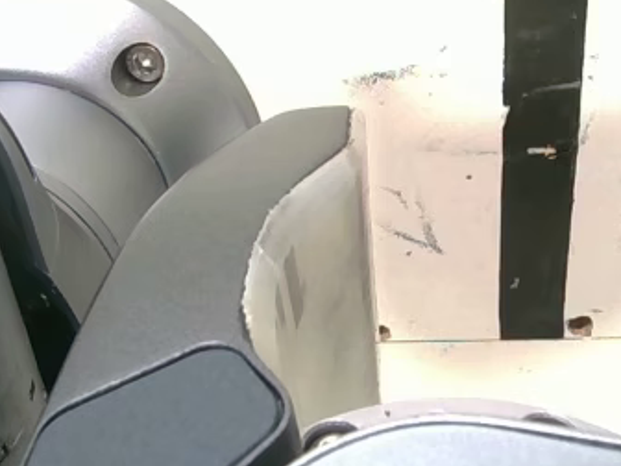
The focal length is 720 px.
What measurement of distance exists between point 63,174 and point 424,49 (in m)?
0.09

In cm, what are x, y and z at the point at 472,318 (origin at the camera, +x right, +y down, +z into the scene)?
(5.1, 2.7, 22.8)

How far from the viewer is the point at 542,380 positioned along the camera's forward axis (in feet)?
0.79

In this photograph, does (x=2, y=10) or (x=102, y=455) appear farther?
(x=2, y=10)

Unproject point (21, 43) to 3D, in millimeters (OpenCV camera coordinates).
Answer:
(-68, -45, 172)

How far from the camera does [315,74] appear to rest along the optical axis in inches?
7.32

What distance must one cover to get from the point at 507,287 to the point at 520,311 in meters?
0.01

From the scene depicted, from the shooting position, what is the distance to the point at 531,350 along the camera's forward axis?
0.765ft

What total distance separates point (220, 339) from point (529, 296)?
0.17 meters

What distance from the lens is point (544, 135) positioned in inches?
7.42

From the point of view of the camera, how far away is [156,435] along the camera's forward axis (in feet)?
0.22

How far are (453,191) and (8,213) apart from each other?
0.399ft

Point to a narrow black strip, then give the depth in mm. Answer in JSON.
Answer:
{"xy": [549, 71], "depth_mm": 178}

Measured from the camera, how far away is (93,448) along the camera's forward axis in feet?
0.22

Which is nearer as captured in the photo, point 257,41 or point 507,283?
point 257,41

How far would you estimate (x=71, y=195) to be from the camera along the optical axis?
5.90 inches

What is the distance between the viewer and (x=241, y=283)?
8.1cm

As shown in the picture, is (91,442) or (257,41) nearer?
(91,442)
